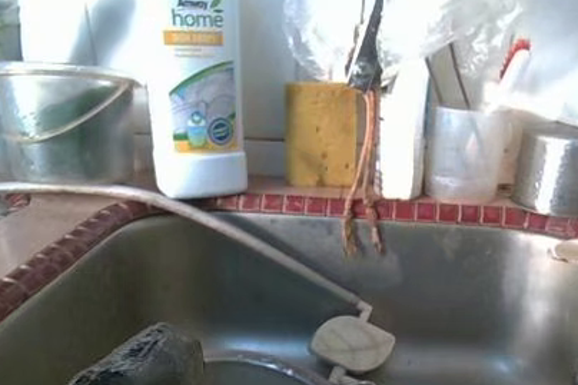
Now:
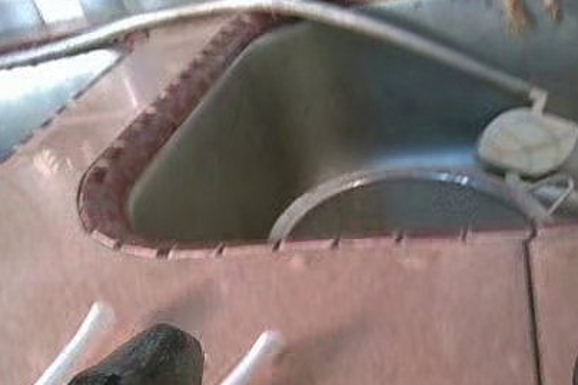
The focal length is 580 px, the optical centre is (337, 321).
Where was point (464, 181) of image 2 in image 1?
[289, 372]
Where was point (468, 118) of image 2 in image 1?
[309, 315]
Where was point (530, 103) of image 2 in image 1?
[357, 313]
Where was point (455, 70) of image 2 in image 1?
[299, 276]
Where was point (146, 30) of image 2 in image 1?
[28, 195]
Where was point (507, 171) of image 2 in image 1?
[334, 365]
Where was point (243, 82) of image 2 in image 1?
[107, 259]
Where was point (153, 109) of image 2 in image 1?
[9, 279]
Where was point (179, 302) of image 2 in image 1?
out of view
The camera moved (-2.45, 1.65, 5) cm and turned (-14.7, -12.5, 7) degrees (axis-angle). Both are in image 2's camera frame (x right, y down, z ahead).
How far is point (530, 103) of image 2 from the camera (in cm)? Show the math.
Match in image 1: (357, 313)
Lens distortion: small
With the camera's turn undone = (357, 313) rotated by (14.7, 12.5, -7) degrees = (480, 146)
Disparity in x = 480 − 530 = -50 px
Pixels from centre = 480 − 337 = 143 px
Depth = (focal length × move right − pixels from centre × move ahead) ÷ disparity = (580 × (-2.45) − 143 × 5) ÷ (-50) = (-1421 − 715) ÷ (-50) = -2136 ÷ (-50) = 42.7 cm
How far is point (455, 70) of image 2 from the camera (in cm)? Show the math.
Match in image 1: (299, 276)
Lens distortion: small
With the camera's turn undone = (299, 276) rotated by (14.7, 12.5, -7) degrees = (413, 116)
Disparity in y = 116 − 70 = 46 px
Pixels from centre = 116 − 321 = -205 px
Depth = (focal length × move down − pixels from centre × move ahead) ÷ disparity = (580 × 1.65 − (-205) × 5) ÷ 46 = (957 − (-1025)) ÷ 46 = 1982 ÷ 46 = 43.1 cm
